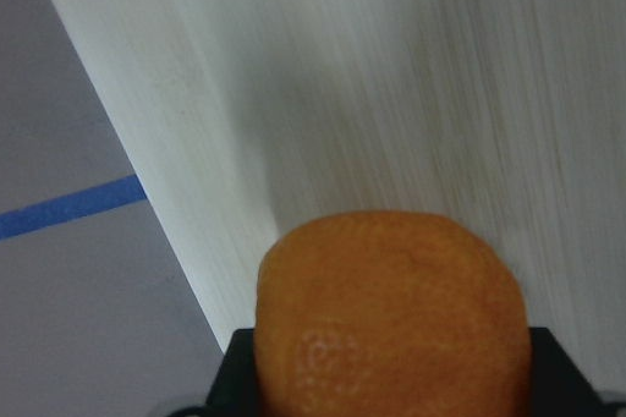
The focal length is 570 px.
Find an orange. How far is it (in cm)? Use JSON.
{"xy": [390, 321], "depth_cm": 12.4}
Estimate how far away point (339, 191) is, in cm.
17.1
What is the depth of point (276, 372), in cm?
12.4
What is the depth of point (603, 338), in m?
0.179
